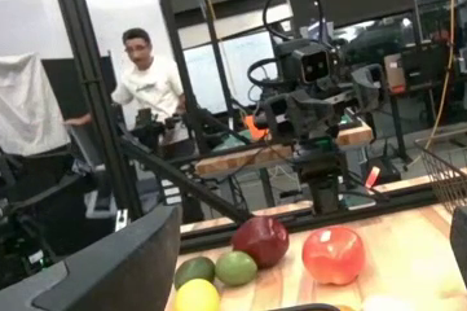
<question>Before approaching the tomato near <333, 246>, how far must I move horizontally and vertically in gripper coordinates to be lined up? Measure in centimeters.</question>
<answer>4.8 centimeters to the right, 23.5 centimeters down</answer>
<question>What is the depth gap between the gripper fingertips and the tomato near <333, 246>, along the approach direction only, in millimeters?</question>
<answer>approximately 359 millimeters</answer>
